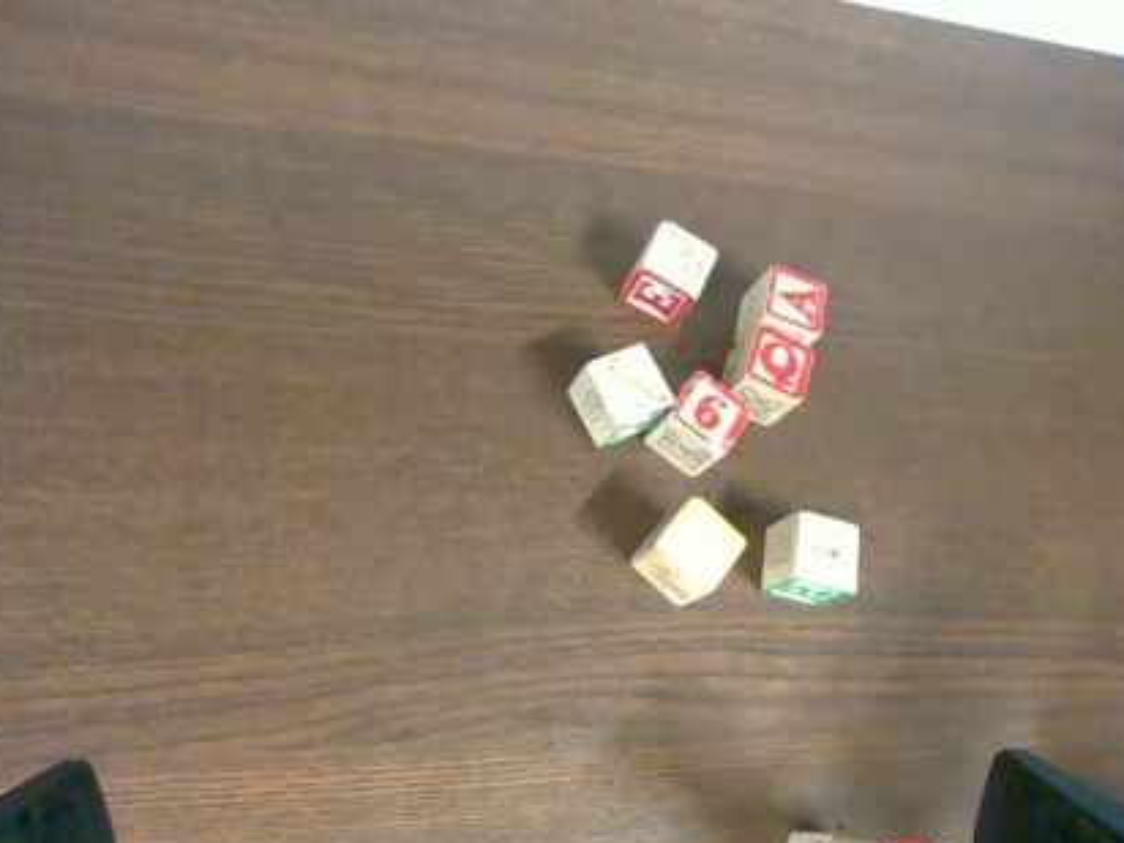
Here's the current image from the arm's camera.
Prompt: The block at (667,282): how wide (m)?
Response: roughly 0.030 meters

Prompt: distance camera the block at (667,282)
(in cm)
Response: Roughly 40.4 centimeters.

